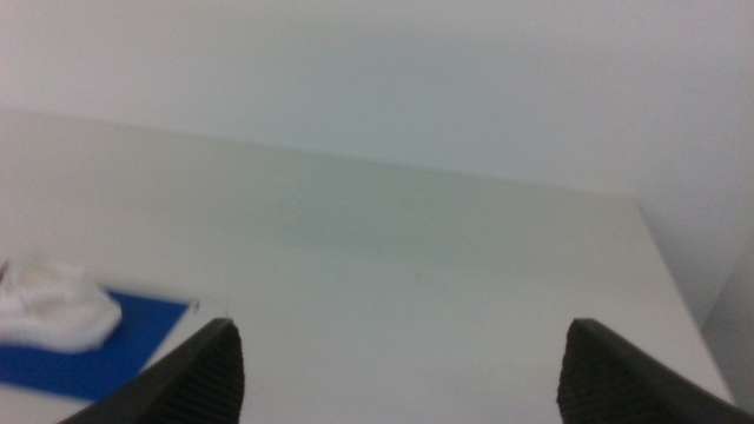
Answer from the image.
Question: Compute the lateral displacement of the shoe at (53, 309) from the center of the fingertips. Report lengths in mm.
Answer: Should be 223 mm left.

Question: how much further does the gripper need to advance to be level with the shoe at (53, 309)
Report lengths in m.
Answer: The shoe at (53, 309): 0.212 m.

